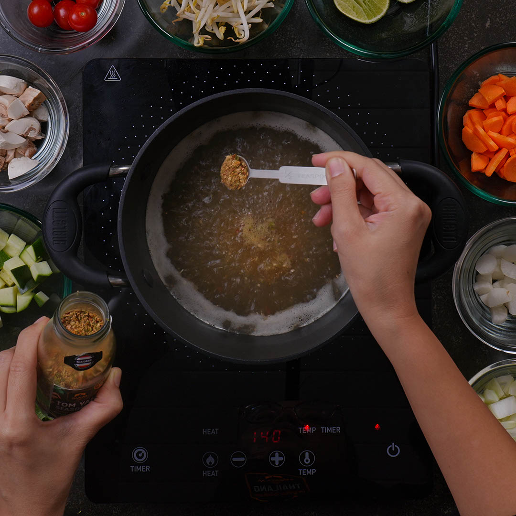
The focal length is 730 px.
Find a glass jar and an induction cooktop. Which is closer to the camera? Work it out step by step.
Glass jar: pixel (73, 359), depth: about 53.0 cm
Induction cooktop: pixel (231, 402), depth: about 63.3 cm
Compare the depths: 53.0 < 63.3
Closer to the camera: glass jar
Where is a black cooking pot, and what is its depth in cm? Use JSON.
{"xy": [142, 259], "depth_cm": 61.8}
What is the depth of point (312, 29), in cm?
65.1
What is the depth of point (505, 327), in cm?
65.3
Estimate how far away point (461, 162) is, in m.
0.639
